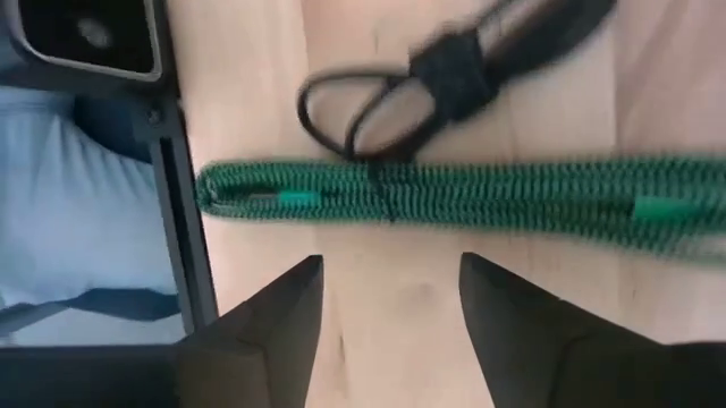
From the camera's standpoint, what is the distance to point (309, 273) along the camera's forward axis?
0.087m

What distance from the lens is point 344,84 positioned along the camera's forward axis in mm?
126

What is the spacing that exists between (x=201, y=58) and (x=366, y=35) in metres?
0.066

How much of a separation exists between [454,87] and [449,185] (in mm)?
29

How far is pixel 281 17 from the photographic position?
0.422ft

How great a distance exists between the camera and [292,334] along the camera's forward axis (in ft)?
0.230

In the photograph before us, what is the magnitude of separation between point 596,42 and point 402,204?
72 millimetres

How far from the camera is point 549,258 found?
0.116 metres

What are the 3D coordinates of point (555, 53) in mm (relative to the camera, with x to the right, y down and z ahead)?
(54, -42, 101)

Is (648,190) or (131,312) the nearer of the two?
(648,190)

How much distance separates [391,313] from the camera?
0.133 m

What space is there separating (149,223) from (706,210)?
517 millimetres

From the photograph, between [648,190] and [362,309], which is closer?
[648,190]

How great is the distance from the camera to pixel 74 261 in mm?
452

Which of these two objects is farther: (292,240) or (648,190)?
(292,240)

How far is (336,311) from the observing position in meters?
0.139

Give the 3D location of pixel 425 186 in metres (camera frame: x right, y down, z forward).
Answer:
(0.021, -0.006, 0.117)
